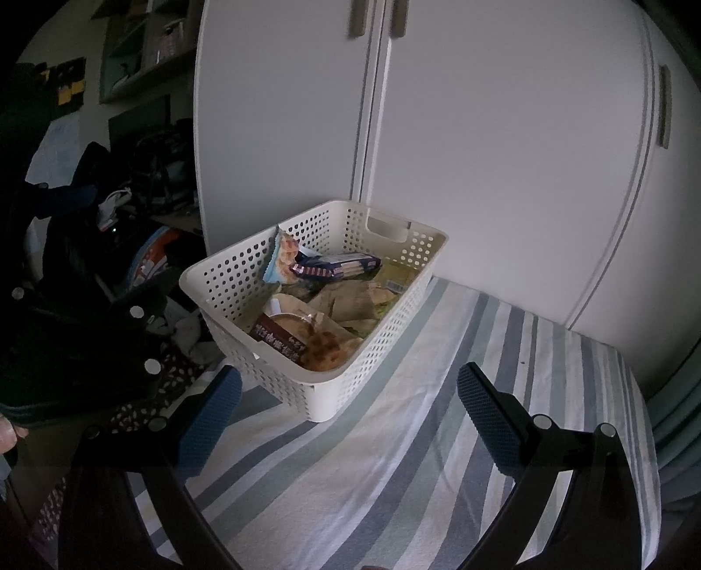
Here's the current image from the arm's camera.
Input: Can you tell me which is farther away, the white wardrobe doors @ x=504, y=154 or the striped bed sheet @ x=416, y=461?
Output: The farther one is the white wardrobe doors.
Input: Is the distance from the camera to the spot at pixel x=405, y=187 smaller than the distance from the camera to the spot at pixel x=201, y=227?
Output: yes
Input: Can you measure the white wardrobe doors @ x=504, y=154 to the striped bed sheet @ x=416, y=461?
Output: My estimate is 39.0 centimeters.
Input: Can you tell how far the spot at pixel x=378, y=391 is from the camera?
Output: Around 27.1 centimeters.
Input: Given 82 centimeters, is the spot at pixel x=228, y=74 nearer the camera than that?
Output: yes
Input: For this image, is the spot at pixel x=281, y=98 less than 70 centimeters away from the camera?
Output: yes
